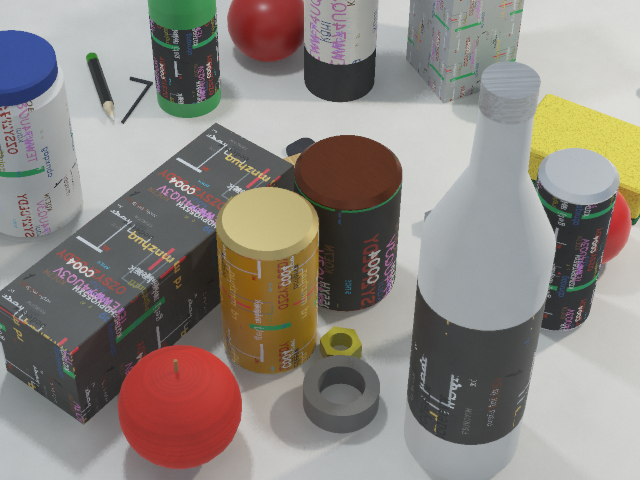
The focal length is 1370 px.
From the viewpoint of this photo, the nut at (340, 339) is 96 cm away.
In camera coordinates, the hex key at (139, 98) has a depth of 114 cm.
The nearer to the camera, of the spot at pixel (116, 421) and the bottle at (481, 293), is the bottle at (481, 293).
